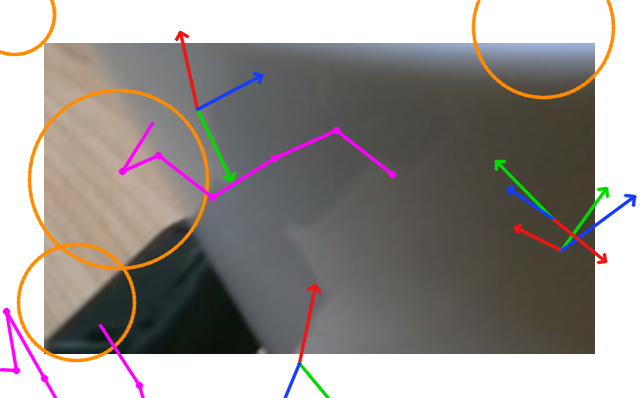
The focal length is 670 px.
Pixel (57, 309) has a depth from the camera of 15.1 cm.
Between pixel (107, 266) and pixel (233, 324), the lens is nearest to pixel (233, 324).
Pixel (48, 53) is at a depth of 21.3 cm.
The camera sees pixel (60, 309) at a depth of 15.1 cm.
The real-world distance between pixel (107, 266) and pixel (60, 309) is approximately 1.2 cm.
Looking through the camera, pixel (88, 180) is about 17.5 cm away.
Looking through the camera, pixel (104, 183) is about 17.3 cm away.
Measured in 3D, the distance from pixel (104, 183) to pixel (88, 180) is 0.4 cm.
